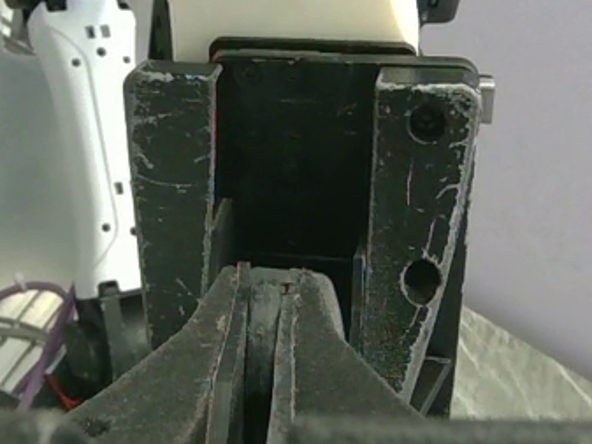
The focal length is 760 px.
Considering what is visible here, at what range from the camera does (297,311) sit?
0.12 m

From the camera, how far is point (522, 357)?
791 millimetres

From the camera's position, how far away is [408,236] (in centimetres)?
16.0

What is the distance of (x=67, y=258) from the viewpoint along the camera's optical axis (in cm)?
65.0

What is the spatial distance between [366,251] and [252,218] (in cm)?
3.5

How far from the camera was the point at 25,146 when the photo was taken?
27.47 inches

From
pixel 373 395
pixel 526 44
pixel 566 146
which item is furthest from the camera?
pixel 566 146

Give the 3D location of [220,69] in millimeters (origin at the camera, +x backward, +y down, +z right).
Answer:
(-167, -34, -17)

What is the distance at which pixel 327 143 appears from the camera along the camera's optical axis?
174 millimetres

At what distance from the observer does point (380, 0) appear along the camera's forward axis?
0.563 ft

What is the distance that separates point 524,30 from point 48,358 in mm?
454

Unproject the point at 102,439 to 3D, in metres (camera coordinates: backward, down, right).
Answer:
(-0.070, 0.020, -0.018)

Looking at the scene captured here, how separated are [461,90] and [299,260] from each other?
0.192 ft

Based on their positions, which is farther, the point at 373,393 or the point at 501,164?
the point at 501,164

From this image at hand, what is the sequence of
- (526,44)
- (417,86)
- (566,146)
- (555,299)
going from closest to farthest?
(417,86), (526,44), (566,146), (555,299)

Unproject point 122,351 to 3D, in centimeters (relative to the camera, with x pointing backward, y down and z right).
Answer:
(-48.0, 8.1, -10.9)

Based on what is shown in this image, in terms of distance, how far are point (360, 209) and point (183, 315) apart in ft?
0.15

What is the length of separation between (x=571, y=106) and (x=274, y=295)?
0.57 m

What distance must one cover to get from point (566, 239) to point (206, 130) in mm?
631

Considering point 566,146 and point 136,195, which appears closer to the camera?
point 136,195

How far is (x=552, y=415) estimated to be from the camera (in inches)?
30.09

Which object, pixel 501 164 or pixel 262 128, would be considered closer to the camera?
pixel 262 128

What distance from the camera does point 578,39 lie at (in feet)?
1.94
